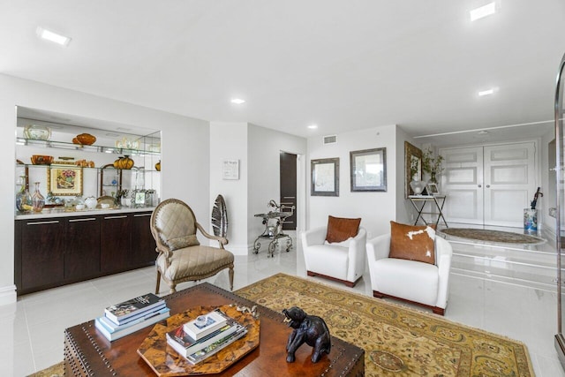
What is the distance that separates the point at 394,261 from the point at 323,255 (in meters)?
0.85

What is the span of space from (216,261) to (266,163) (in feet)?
8.50

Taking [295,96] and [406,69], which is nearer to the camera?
[406,69]

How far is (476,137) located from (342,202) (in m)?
3.49

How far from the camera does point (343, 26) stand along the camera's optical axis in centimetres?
190

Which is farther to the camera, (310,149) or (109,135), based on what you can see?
(310,149)

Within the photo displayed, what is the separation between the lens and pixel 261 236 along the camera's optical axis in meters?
4.59

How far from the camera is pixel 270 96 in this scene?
3373mm

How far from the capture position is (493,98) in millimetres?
3418

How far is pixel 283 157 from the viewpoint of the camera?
7031 mm

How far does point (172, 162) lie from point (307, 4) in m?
3.17

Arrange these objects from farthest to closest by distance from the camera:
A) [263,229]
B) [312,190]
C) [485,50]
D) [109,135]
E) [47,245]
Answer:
[312,190] → [263,229] → [109,135] → [47,245] → [485,50]

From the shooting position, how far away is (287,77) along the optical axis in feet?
9.14

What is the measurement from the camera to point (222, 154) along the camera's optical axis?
463 centimetres

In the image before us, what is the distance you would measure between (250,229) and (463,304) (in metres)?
3.23

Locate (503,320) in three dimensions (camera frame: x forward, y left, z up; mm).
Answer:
(2291, -1974, -1182)

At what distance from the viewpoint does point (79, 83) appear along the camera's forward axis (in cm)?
294

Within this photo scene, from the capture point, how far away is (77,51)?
2.26 metres

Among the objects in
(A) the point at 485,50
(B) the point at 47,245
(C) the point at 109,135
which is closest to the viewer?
(A) the point at 485,50

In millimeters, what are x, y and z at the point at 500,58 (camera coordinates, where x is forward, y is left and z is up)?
(2371, -2019, 1199)

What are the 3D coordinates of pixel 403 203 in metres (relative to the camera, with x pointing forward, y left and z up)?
(5.29, -2.50, -0.31)

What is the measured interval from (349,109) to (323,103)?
520 millimetres

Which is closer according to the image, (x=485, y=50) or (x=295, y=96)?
(x=485, y=50)
